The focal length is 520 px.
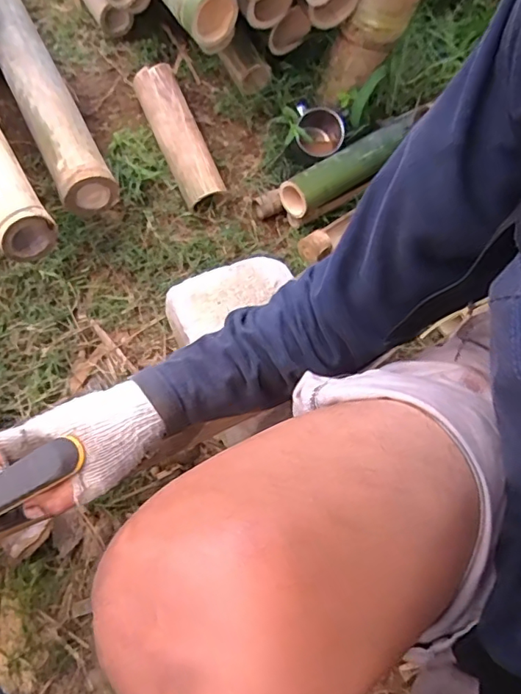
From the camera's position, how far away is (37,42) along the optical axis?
0.731 m

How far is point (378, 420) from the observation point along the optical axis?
28.9 centimetres

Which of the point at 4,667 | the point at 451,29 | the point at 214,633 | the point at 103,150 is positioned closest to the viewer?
the point at 214,633

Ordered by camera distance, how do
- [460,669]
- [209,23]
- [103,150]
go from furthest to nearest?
[103,150]
[209,23]
[460,669]

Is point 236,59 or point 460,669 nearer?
point 460,669

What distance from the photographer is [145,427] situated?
1.249 feet

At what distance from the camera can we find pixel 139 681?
18.0 centimetres

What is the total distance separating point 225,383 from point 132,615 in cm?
23.4

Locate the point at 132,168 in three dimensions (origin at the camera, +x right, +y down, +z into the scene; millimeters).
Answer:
(-197, -274, 780)

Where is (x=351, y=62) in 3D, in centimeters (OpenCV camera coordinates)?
(13.7, -43.7, 81.4)

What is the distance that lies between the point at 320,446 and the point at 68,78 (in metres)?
0.825

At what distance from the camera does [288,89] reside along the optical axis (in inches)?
32.79

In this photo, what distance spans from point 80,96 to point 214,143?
0.224 metres

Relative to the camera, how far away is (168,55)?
2.810ft

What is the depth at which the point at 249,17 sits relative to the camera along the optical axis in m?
0.705

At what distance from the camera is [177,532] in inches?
7.53

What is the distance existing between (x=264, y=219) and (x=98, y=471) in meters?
0.594

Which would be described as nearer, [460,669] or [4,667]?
[460,669]

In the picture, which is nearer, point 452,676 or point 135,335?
point 452,676

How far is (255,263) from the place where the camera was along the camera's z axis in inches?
29.54

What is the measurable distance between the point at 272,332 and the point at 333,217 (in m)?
0.502

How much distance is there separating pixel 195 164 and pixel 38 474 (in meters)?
0.565

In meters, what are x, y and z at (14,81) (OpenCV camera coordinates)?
(-0.344, -0.372, 0.696)
